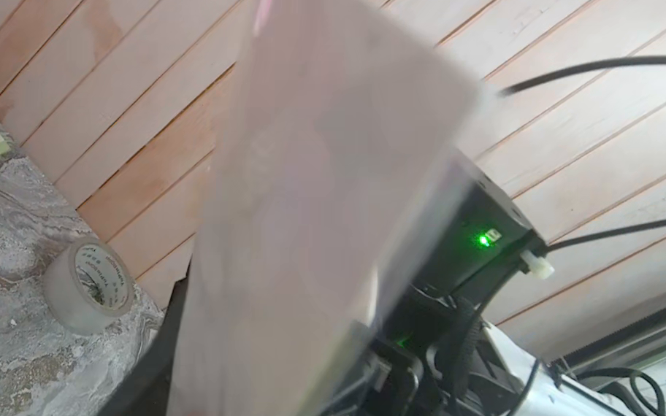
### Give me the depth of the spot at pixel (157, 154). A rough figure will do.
From where the picture was taken, the spot at pixel (157, 154) is about 25 inches away.

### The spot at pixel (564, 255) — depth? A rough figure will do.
The distance between the lens and the spot at pixel (564, 255) is 28 inches.

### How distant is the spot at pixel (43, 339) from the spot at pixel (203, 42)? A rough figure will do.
As the crow flies, the spot at pixel (203, 42) to the spot at pixel (43, 339) is 15 inches.

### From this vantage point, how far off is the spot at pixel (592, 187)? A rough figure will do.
The spot at pixel (592, 187) has a depth from the camera of 28 inches.

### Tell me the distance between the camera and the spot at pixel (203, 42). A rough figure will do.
Along the camera's viewing axis, the spot at pixel (203, 42) is 23 inches out.

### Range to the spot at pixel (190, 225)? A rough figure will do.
Along the camera's viewing axis, the spot at pixel (190, 225) is 27 inches out.

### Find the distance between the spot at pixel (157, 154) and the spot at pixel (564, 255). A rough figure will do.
The spot at pixel (564, 255) lies at a distance from the spot at pixel (157, 154) of about 21 inches.

